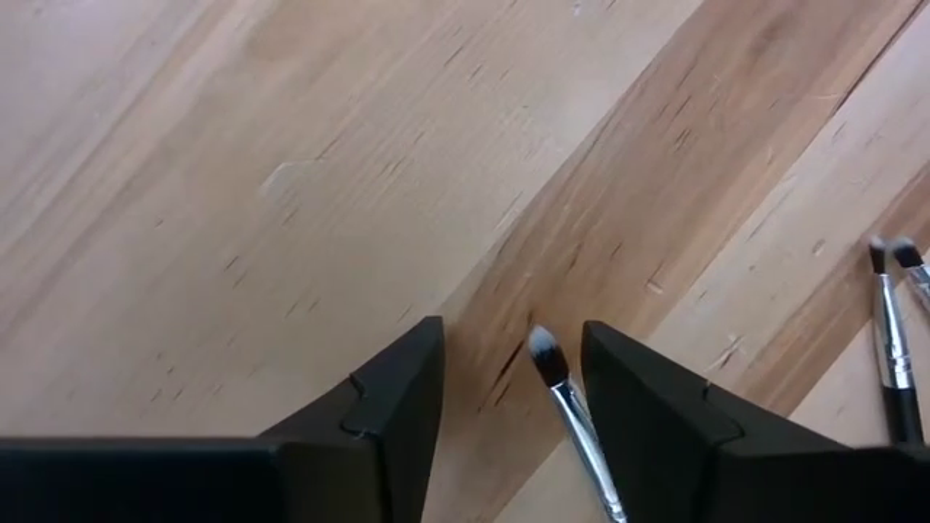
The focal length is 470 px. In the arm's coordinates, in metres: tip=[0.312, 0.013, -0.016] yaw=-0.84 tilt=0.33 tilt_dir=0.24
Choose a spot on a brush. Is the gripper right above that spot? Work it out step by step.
Brush: pixel (547, 355)
Spot straight below the gripper: (511, 348)
Gap right in the image: about 0.003 m
Gap up in the image: about 0.003 m
Image right, in the arm's axes = (cos(yaw), sin(yaw)) = (cos(-0.84), sin(-0.84)) = (0.667, -0.745)
Image up, in the arm's axes = (-sin(yaw), cos(yaw)) = (0.745, 0.667)
Move = gap right * image right + gap up * image up = 0.003 * (0.667, -0.745) + 0.003 * (0.745, 0.667) = (0.004, 0.000) m
Goal = tip + move = (0.312, 0.013) + (0.004, 0.000) = (0.316, 0.013) m
Length of the move = sqrt(0.004^2 + 0.000^2) = 0.004 m
Lined up (within 0.02 m)? 0.004 < 0.02, so yes
